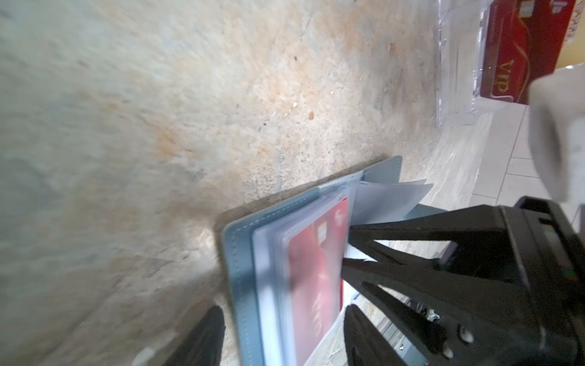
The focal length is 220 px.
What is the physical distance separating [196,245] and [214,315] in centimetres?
2.8

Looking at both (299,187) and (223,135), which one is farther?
(299,187)

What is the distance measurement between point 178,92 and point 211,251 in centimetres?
5.6

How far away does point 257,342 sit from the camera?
0.10 metres

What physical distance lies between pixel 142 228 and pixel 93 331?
0.03m

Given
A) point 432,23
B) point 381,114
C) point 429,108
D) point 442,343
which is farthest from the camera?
point 429,108

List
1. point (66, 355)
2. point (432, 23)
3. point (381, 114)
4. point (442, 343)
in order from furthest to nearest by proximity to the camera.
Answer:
point (432, 23)
point (381, 114)
point (442, 343)
point (66, 355)

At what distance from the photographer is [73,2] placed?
0.05 m

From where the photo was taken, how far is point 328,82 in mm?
114

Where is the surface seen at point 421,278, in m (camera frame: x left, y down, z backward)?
(-0.062, 0.044, -0.105)

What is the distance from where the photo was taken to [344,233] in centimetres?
13.8

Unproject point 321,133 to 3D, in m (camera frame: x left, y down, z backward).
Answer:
(-0.015, -0.025, -0.117)

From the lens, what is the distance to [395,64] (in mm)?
159

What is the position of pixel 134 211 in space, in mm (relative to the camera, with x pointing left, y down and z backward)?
(49, 8, -64)

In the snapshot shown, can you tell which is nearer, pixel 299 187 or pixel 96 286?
pixel 96 286

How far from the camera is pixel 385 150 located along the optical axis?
176 millimetres

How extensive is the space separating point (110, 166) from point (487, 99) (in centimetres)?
31.3

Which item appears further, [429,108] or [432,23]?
[429,108]

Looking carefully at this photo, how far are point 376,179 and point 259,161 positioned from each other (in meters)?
0.10

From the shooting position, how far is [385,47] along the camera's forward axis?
0.479 ft

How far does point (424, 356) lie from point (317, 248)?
3.34 inches

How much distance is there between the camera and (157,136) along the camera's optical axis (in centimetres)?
6.5

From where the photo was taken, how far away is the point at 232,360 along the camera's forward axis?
0.338ft
